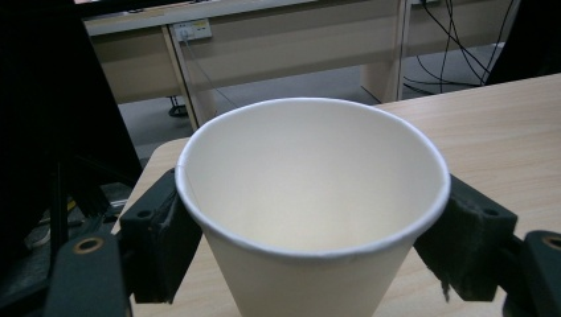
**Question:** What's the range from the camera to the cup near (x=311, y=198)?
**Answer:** Estimated at 11.2 centimetres.

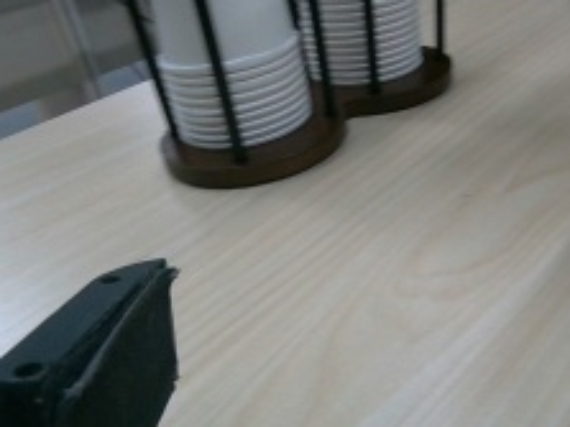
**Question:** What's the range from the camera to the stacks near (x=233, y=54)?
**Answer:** Estimated at 27.6 centimetres.

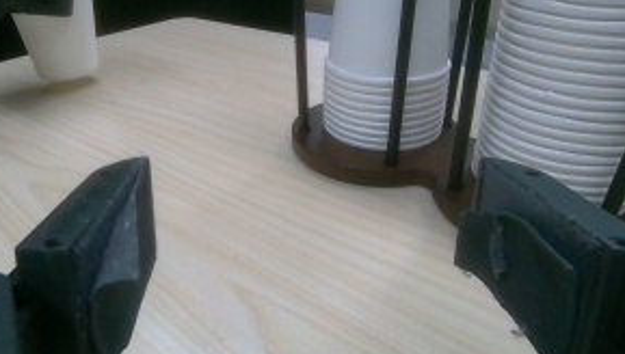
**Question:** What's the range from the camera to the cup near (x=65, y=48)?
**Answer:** Estimated at 37.5 centimetres.

